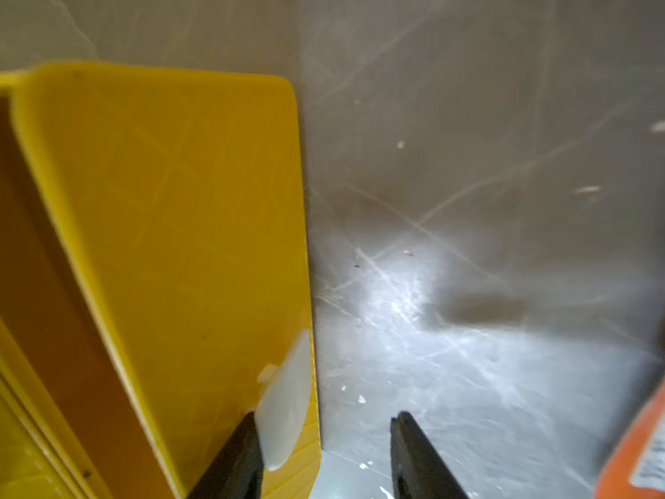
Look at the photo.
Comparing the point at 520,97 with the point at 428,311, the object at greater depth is the point at 428,311.
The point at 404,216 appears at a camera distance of 98 mm.
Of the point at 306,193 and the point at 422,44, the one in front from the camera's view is the point at 422,44.
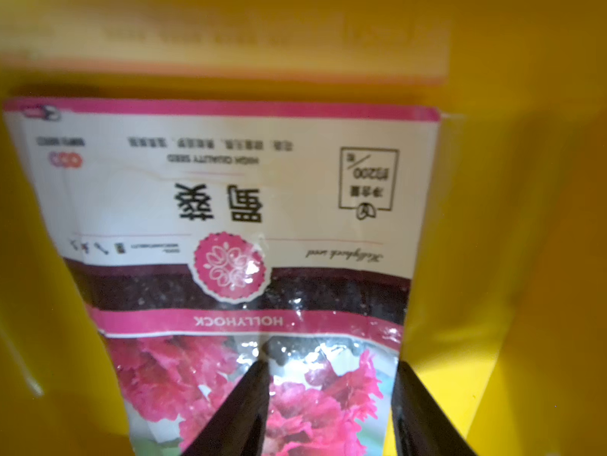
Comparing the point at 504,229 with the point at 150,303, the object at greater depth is the point at 150,303.
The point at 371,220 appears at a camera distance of 75 mm.
